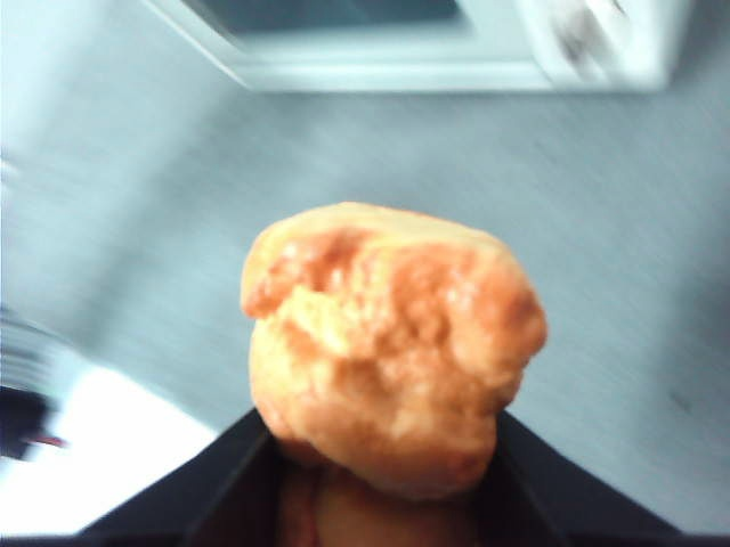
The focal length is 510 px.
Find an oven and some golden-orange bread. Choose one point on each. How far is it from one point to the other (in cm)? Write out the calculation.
Oven: pixel (457, 46), depth ≈ 31.8 cm
Golden-orange bread: pixel (394, 341), depth ≈ 7.6 cm
Gap in the image plane ≈ 15.7 cm
Depth gap = 31.8 - 7.6 = 24.2 cm
Straight-line distance = √(gap in the image plane² + depth gap²) = √(15.7² + 24.2²) = 28.8 cm
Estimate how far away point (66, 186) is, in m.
0.683
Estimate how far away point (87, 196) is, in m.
0.644
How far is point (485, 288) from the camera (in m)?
0.076
